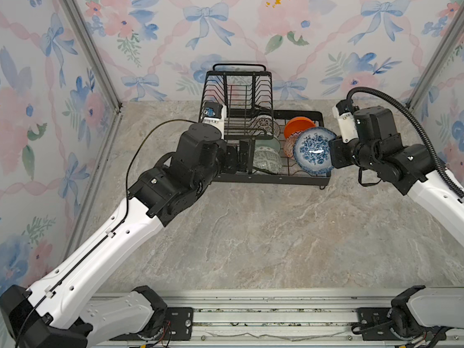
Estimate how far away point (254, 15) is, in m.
0.99
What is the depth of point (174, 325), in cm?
74.9
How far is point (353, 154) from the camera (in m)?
0.65
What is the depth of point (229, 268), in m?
0.84
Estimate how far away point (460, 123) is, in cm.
100.7
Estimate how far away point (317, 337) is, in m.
0.74
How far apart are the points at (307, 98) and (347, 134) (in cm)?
59.1
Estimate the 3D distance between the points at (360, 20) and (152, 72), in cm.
74.7
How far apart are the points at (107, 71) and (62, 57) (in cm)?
21.8
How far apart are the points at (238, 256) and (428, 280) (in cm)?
51.1
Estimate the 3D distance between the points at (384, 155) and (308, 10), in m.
0.60
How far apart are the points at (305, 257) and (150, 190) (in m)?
0.55
